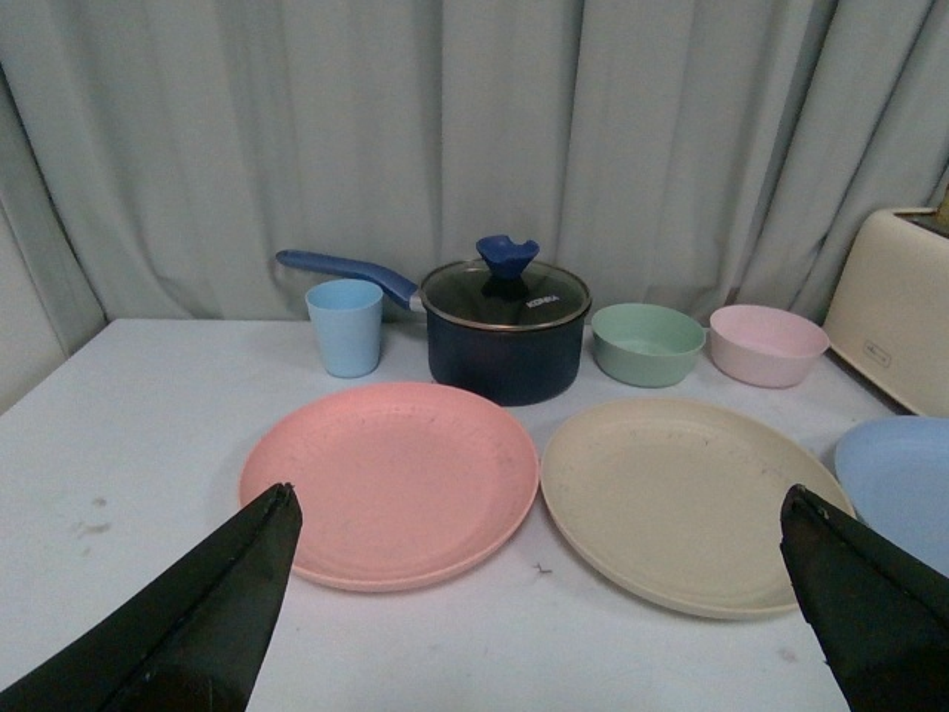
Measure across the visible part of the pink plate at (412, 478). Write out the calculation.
Physical size ~ 22.1 cm
Opposite edges: (240, 487), (537, 487)
Size in the image = 537 - 240 = 297 px
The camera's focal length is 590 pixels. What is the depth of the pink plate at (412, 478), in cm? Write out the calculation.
Distance from the camera = focal length * physical size / size in the image = 590 * 22.1 / 297 = 43.9 cm
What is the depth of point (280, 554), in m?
0.093
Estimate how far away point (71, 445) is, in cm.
51.8
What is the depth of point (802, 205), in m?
0.627
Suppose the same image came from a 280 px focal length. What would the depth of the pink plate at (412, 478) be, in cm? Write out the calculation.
Distance from the camera = focal length * physical size / size in the image = 280 * 22.1 / 297 = 20.8 cm
